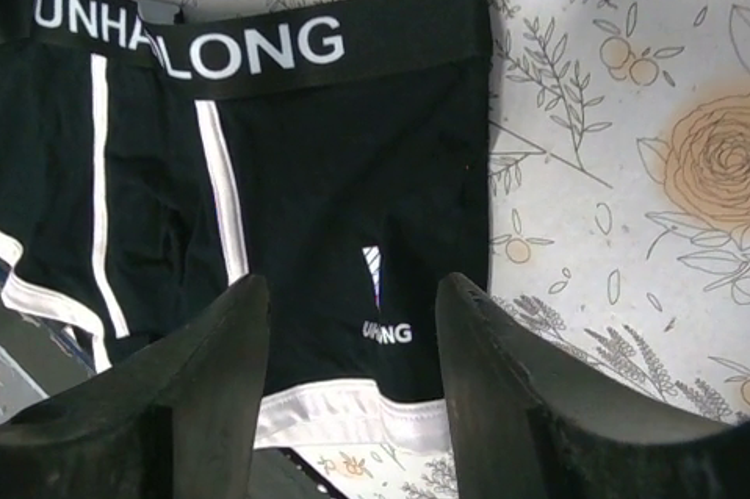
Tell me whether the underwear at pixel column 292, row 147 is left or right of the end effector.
Confirmed: left.
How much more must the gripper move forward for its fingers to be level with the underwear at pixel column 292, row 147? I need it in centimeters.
Something like 11.0 centimeters.
